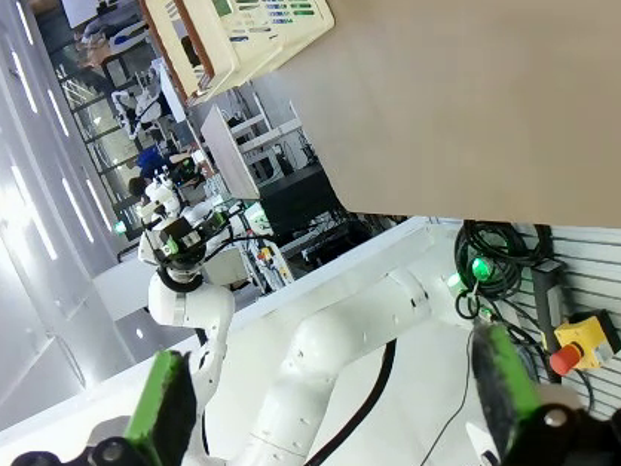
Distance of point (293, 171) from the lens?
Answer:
Approx. 3455 mm
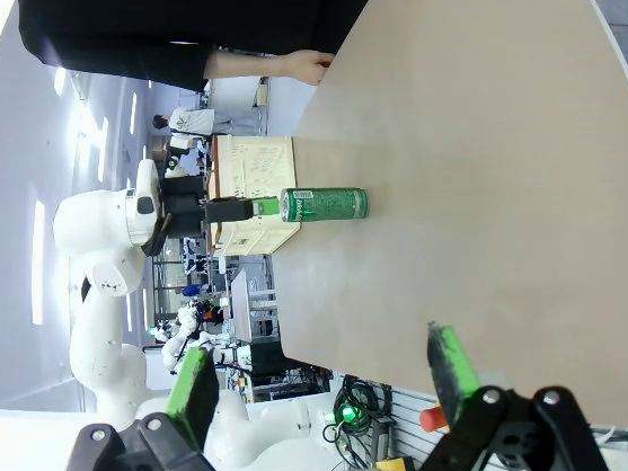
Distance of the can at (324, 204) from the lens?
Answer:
Approx. 621 mm
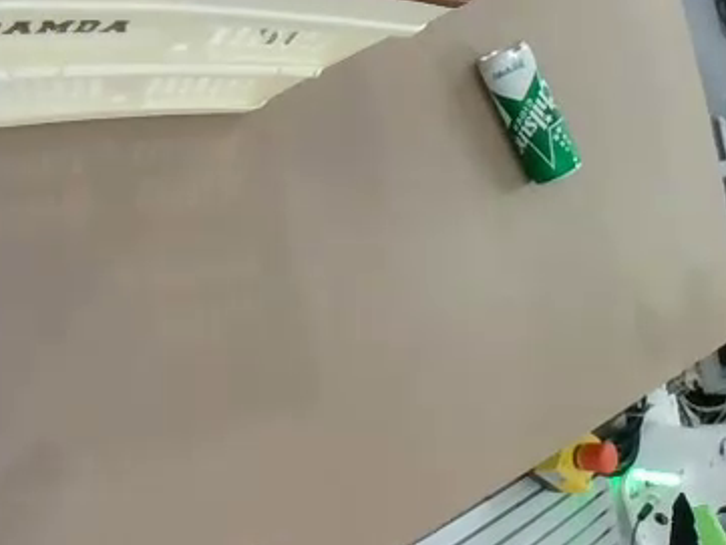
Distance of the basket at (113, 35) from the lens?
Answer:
Approx. 304 mm
